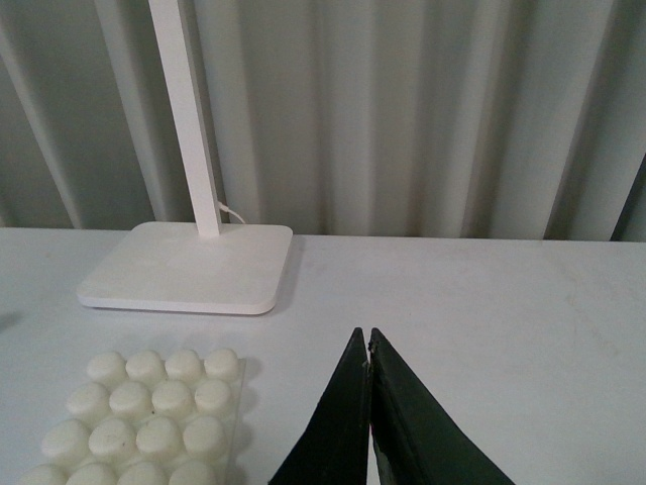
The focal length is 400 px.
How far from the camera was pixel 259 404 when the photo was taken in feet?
1.02

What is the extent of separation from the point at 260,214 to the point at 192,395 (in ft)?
1.06

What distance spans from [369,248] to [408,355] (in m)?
0.18

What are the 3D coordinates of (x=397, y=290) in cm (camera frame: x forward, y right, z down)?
(43.2, 7.9, 4.6)

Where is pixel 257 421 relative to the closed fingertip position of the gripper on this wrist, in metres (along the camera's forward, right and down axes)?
(0.198, -0.057, 0.107)

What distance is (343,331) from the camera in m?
0.38

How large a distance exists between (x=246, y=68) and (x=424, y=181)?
276 mm

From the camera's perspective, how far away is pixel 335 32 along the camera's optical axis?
0.46 m

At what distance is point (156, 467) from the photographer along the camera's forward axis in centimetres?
24.6

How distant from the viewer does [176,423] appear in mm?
275

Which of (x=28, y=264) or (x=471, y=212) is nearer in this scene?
(x=28, y=264)

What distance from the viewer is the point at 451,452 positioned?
0.06 metres

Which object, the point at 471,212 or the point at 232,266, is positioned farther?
the point at 471,212

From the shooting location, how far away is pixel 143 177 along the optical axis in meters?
0.57

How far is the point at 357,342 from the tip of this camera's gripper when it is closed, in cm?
0.7

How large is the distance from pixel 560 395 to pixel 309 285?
0.824 ft

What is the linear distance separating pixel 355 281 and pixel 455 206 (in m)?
0.20

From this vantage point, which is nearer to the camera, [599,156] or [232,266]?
[232,266]

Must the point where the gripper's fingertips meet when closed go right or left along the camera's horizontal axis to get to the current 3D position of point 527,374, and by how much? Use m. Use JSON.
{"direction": "right", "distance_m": 0.162}

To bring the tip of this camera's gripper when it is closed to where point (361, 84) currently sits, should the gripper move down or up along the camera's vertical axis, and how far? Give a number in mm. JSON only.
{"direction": "up", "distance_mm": 217}

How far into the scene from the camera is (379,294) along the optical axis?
16.77 inches

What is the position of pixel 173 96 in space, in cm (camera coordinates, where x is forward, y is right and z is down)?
(41.7, -15.7, -15.7)

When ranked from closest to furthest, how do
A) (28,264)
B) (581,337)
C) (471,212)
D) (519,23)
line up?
1. (581,337)
2. (519,23)
3. (28,264)
4. (471,212)

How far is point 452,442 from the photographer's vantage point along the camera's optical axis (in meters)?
0.06

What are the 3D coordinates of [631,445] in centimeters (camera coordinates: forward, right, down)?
(27.9, 21.6, 13.8)

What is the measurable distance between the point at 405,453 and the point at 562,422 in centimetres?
29.6

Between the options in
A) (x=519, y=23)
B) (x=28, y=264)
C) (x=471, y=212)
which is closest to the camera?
(x=519, y=23)
